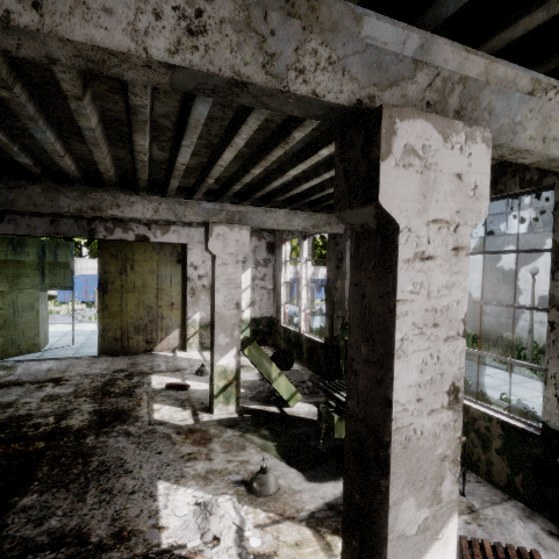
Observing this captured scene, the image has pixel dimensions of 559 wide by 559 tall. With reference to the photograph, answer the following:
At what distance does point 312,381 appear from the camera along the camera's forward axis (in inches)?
367

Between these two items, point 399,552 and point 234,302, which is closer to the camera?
point 399,552

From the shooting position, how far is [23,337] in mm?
13021

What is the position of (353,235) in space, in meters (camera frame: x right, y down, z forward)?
(0.52, -0.30, 2.51)

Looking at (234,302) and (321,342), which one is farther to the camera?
(321,342)

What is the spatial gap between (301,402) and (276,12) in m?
7.83

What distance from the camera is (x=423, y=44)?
201 centimetres

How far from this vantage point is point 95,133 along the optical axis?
446 cm

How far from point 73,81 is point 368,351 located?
3176mm

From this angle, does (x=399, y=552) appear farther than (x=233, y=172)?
No

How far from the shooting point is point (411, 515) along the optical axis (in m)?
2.13

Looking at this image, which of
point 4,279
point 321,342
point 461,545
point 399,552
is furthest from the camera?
point 4,279

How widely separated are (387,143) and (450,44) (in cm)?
69

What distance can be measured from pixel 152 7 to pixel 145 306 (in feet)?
41.7

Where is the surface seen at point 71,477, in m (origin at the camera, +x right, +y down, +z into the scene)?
(-2.93, 2.83, 5.55)

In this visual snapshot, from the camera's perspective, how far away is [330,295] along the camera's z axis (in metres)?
9.98

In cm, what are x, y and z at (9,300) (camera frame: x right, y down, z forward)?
(-839, 69, 1261)

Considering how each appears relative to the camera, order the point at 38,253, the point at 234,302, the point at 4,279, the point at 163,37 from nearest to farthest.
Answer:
1. the point at 163,37
2. the point at 234,302
3. the point at 4,279
4. the point at 38,253

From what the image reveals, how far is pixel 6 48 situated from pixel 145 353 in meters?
12.7

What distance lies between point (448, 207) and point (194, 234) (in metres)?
12.3

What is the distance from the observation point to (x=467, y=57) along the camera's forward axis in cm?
211

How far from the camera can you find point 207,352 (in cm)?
1361

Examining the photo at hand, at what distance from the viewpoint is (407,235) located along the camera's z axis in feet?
6.75
